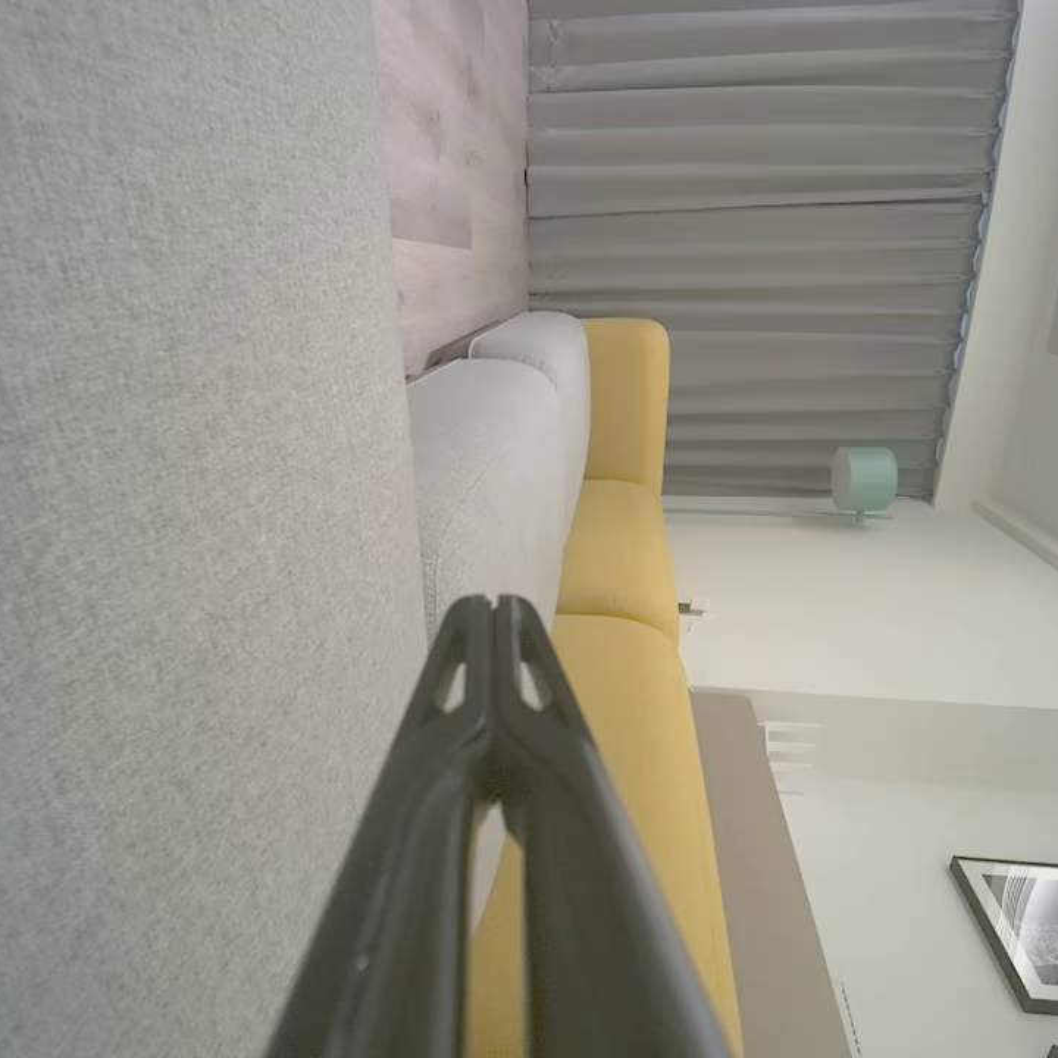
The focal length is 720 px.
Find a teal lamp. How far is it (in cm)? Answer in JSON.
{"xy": [861, 465], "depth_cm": 301.3}
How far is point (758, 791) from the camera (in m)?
1.599
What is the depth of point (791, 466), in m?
3.484
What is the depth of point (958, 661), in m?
2.041
